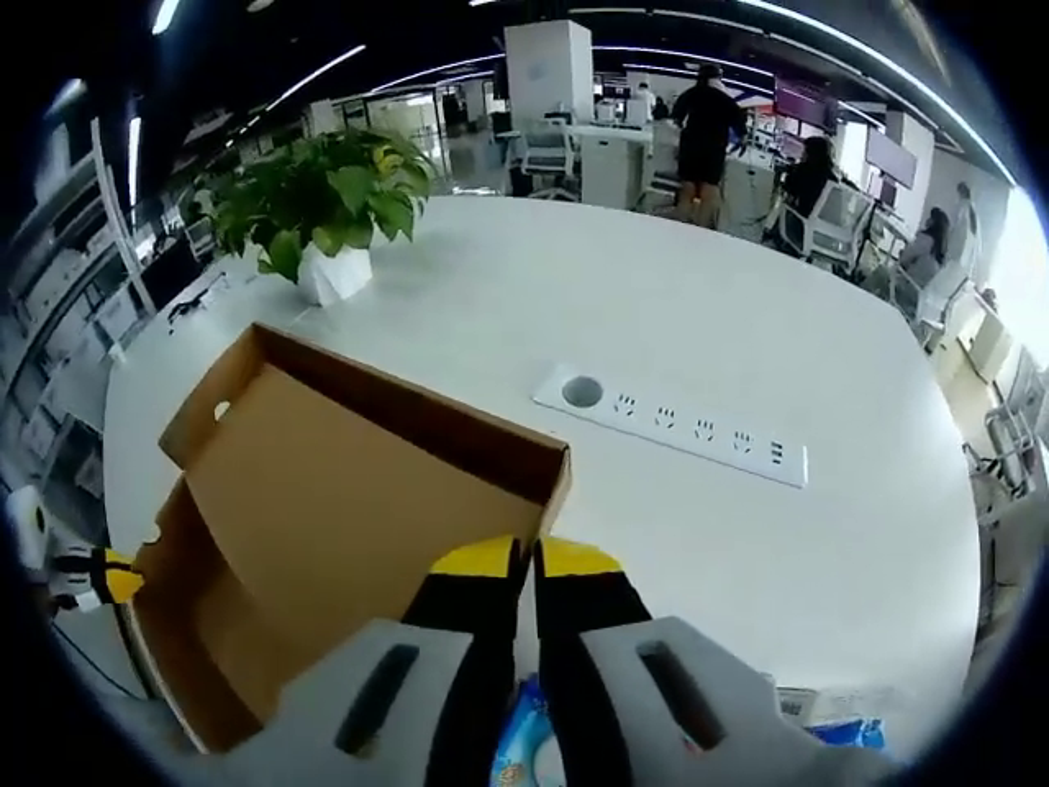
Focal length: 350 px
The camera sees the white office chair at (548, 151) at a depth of 2.45 m.
